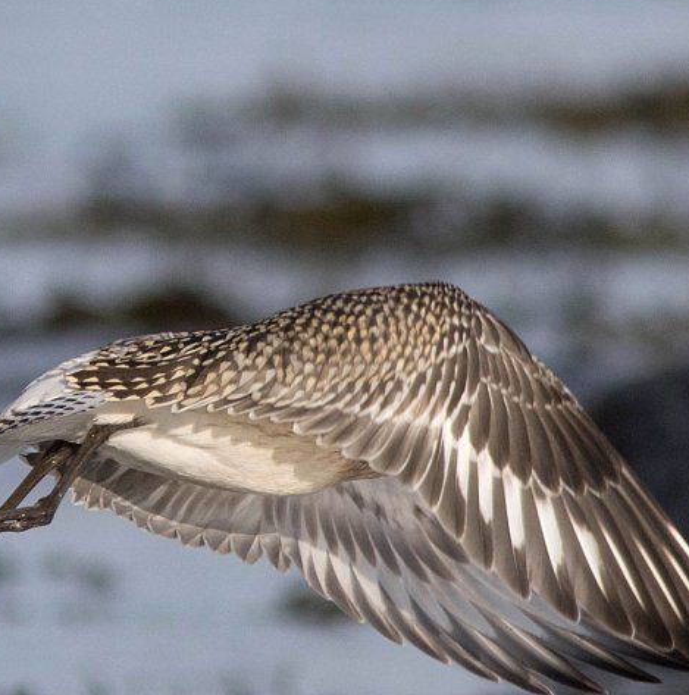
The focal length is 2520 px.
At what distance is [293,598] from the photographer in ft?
29.7

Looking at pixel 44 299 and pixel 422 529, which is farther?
pixel 44 299

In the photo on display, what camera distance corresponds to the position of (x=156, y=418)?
5.73 meters

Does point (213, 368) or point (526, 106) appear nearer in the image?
point (213, 368)

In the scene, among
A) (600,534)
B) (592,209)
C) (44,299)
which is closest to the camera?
(600,534)

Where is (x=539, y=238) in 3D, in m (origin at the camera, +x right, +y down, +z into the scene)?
(1.18, -0.66, 15.32)

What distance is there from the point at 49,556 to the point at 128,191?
7.00 metres

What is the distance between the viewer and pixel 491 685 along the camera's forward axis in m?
8.11

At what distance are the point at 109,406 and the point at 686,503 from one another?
3.68 metres

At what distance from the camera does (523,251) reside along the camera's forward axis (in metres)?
15.1

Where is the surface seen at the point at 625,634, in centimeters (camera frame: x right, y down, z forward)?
(61, 62, 547)

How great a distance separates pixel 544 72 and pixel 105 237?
17.1ft

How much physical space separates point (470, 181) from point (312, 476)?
10902mm

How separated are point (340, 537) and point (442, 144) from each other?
39.5ft

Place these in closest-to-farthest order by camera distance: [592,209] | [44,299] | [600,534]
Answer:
[600,534] → [44,299] → [592,209]

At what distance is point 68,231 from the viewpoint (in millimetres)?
15295

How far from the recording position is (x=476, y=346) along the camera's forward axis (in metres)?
5.71

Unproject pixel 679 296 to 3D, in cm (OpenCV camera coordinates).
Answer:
(189, -29, 1428)

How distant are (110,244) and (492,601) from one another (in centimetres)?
949

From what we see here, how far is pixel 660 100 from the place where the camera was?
61.1 ft

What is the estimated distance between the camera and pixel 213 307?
523 inches

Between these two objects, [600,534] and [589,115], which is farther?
[589,115]

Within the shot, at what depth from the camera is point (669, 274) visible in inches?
586
